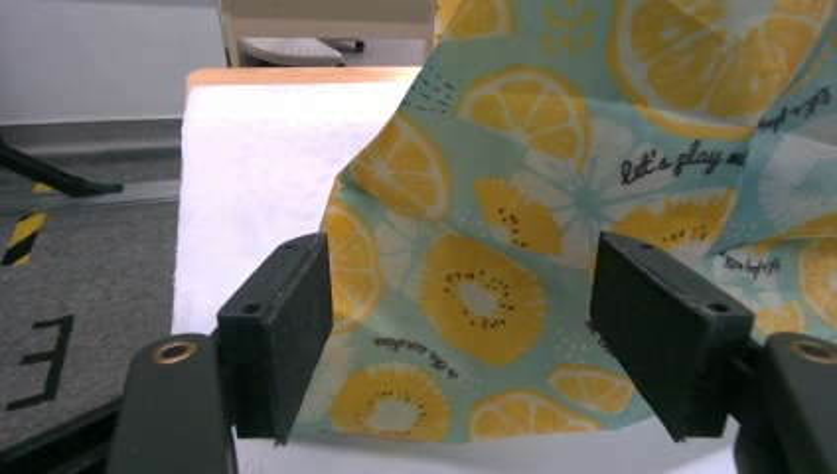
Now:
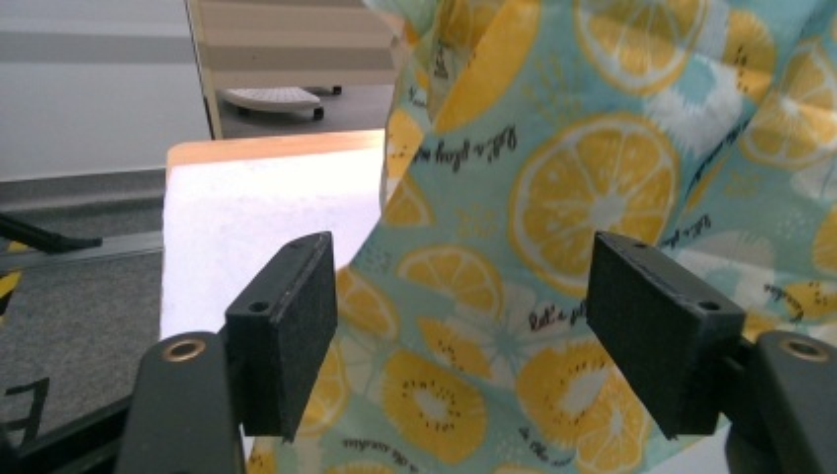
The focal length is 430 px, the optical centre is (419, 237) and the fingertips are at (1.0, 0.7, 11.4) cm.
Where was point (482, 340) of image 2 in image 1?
[556, 201]
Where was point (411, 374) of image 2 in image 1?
[457, 264]
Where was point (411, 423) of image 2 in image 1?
[453, 322]
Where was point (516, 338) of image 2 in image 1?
[600, 195]
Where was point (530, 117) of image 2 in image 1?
out of view
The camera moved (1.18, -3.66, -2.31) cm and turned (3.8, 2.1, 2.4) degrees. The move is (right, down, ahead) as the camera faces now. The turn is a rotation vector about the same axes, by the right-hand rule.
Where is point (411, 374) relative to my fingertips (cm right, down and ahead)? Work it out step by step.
Match in image 1: (457, 264)
Lens distortion: small
Corrected for the turn = (457, 264) rotated by (-3.8, -2.1, -2.4) degrees = (443, 291)
Disparity in y = 291 - 374 = -83 px
Pixels from centre = 291 - 237 = 54 px
Depth = (focal length * move down - pixels from centre * move ahead) / disparity = (430 * (-3.66) - 54 * (-2.31)) / (-83) = (-1573.8 - (-124.74)) / (-83) = -1449.06 / (-83) = 17.5 cm
Right of the camera = (x - centre x) * depth / focal length = (411 - 419) * 17.5 / 430 = -0.3 cm
Down from the camera = (y - centre y) * depth / focal length = (374 - 237) * 17.5 / 430 = 5.6 cm
Offset = (right, down, depth) - fingertips = (-0.3, 5.6, 17.5) - (1.0, 0.7, 11.4) = (-1.3, 4.9, 6.1) cm
Between the fingers? no
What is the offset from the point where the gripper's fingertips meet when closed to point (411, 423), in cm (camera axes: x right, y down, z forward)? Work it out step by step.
Match in image 1: (453, 322)
Lens distortion: small
Corrected for the turn = (453, 322) rotated by (-3.8, -2.1, -2.4) degrees = (442, 351)
Disparity in y = 351 - 423 = -72 px
Pixels from centre = 351 - 237 = 114 px
Depth = (focal length * move down - pixels from centre * move ahead) / disparity = (430 * (-3.66) - 114 * (-2.31)) / (-72) = (-1573.8 - (-263.34)) / (-72) = -1310.46 / (-72) = 18.2 cm
Right of the camera = (x - centre x) * depth / focal length = (411 - 419) * 18.2 / 430 = -0.3 cm
Down from the camera = (y - centre y) * depth / focal length = (423 - 237) * 18.2 / 430 = 7.9 cm
Offset = (right, down, depth) - fingertips = (-0.3, 7.9, 18.2) - (1.0, 0.7, 11.4) = (-1.3, 7.2, 6.8) cm
Between the fingers? no
